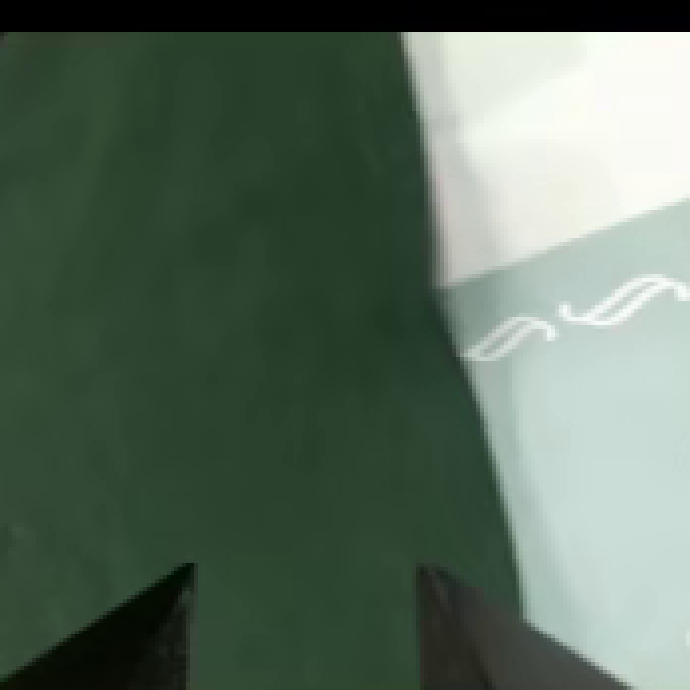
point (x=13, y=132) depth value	14.0 inches.
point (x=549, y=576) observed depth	10.1 inches.
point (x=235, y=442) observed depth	12.3 inches.
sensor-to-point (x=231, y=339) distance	12.1 inches.
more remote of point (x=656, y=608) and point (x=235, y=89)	Point (x=235, y=89).
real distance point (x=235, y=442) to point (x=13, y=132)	6.1 inches.
